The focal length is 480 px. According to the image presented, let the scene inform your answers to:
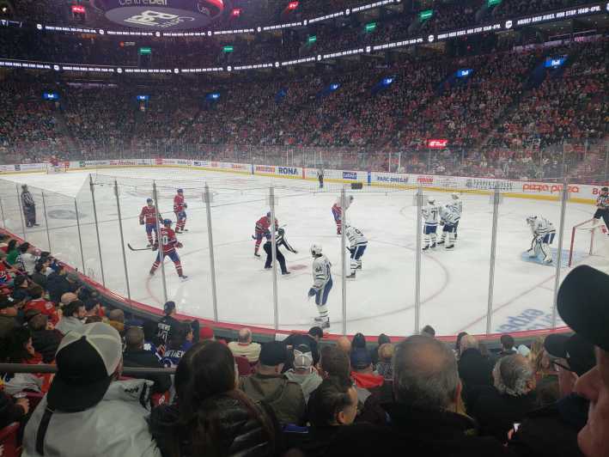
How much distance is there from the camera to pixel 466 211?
16.0 meters

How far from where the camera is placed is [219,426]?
5.50 feet

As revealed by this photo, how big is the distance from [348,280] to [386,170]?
14593 mm

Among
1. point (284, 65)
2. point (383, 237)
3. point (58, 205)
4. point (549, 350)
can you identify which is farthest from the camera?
point (284, 65)

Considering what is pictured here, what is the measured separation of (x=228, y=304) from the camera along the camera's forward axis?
328 inches

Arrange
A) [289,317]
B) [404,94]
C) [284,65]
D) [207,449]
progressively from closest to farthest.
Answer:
[207,449], [289,317], [404,94], [284,65]

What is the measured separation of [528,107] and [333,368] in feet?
82.2

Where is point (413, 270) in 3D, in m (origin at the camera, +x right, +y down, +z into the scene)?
(2.30, 0.88, 10.16)

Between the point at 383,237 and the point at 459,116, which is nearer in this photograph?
the point at 383,237

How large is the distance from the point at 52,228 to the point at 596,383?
41.1 feet

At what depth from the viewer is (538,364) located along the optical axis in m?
4.39

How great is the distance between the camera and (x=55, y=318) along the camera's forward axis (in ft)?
20.9

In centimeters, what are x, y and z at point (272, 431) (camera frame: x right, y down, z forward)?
(-11, 73, 173)

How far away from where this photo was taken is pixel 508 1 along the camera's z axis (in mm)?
28349

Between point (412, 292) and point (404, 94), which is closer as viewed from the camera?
point (412, 292)

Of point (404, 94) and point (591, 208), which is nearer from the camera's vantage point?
point (591, 208)

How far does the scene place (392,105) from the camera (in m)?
32.1

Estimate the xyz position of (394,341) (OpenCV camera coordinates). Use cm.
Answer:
(120, 151, 643)

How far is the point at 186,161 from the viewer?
121 feet

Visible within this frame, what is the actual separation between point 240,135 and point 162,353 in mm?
38077

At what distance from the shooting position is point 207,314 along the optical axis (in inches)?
317

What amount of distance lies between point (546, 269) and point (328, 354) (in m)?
8.29

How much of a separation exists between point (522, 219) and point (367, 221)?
470 centimetres
